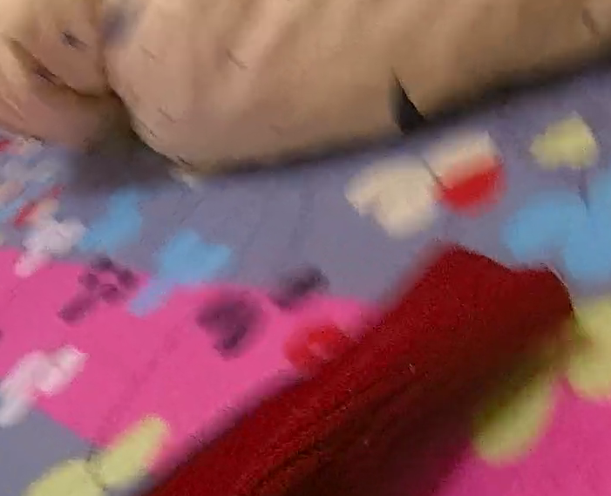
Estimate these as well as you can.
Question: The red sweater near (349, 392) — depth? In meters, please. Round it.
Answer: 0.16 meters, roughly.

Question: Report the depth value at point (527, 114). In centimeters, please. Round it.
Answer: Depth: 34 centimeters.

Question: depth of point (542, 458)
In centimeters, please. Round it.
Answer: Roughly 18 centimeters.

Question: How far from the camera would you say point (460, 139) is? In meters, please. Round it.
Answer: It's 0.35 meters away.

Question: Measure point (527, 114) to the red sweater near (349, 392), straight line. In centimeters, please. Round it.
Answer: 23 centimeters

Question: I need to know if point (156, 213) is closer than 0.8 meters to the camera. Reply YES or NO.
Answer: YES

